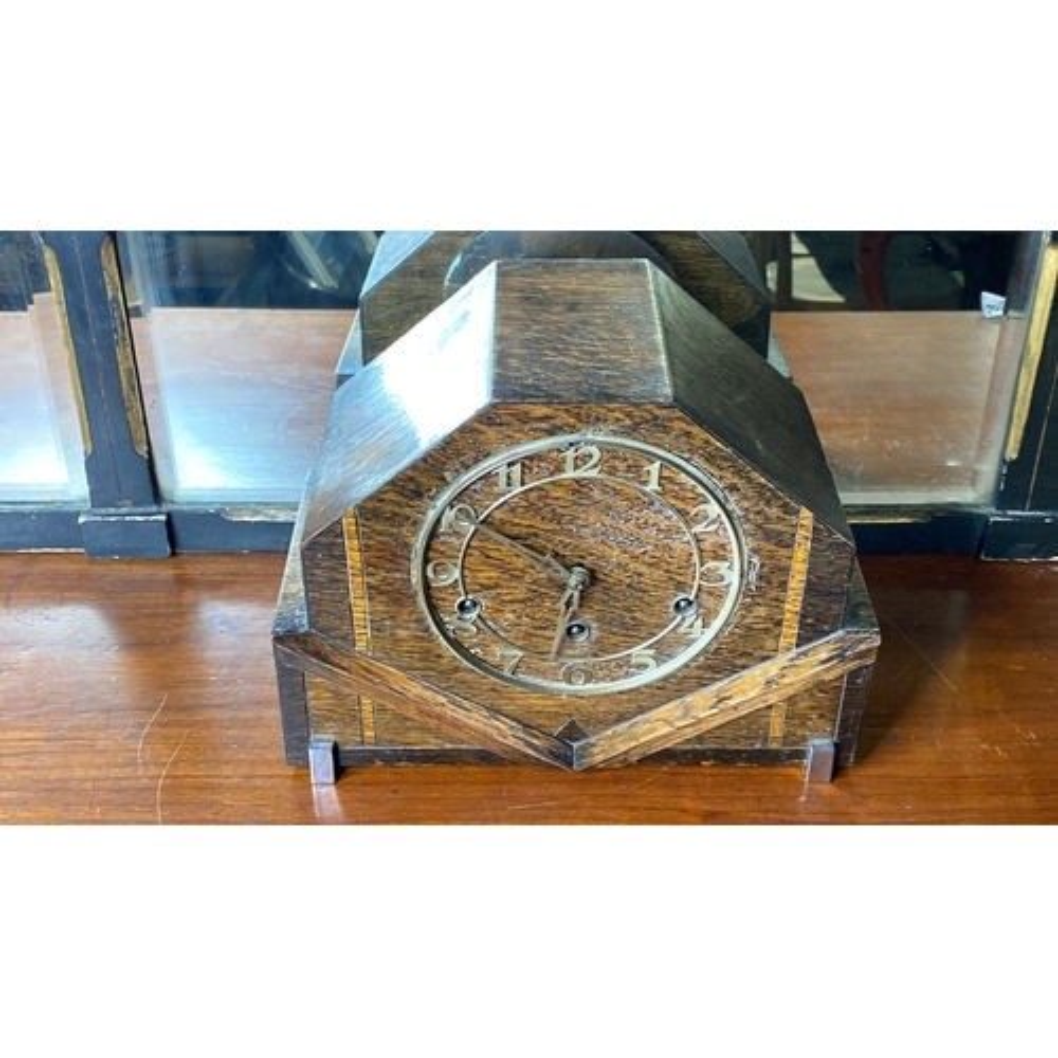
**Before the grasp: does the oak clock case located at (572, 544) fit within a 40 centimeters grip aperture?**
Yes

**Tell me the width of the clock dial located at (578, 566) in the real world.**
Around 16.5 centimeters

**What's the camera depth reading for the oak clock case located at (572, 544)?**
Around 99.0 centimeters

